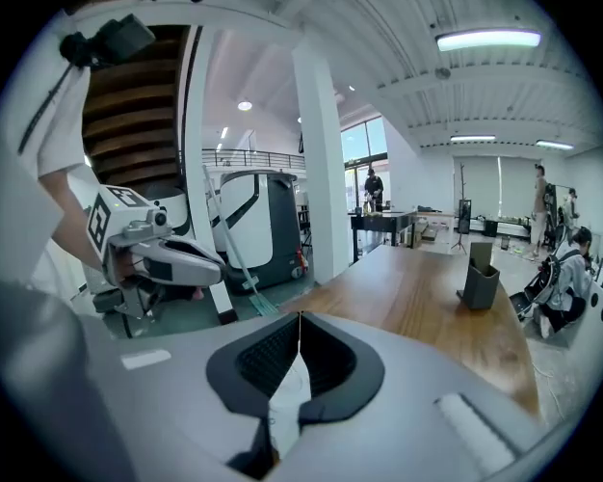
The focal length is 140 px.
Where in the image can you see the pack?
(287, 393)

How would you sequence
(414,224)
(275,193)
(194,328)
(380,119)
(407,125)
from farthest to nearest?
(380,119)
(407,125)
(414,224)
(275,193)
(194,328)

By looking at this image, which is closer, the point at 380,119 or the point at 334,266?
the point at 334,266

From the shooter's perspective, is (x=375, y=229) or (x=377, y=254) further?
(x=375, y=229)

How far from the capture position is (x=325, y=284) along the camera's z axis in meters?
0.48

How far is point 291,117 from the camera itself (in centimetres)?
557.6

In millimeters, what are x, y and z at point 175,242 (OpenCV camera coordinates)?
(-163, 2, 153)

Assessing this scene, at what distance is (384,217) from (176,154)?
2.64 meters

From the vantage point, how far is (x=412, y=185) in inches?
164.18

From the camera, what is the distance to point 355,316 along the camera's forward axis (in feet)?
1.05

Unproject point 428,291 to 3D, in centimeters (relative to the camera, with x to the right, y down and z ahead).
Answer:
(38.3, 15.4, 34.4)

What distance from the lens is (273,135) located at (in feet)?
19.55

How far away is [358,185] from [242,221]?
6307mm

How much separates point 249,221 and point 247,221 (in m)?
0.02

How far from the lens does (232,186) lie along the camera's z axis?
1.06m

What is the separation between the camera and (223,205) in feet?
3.65

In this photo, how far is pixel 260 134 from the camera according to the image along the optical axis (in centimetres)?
572.4

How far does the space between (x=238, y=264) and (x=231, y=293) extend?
11.70 inches
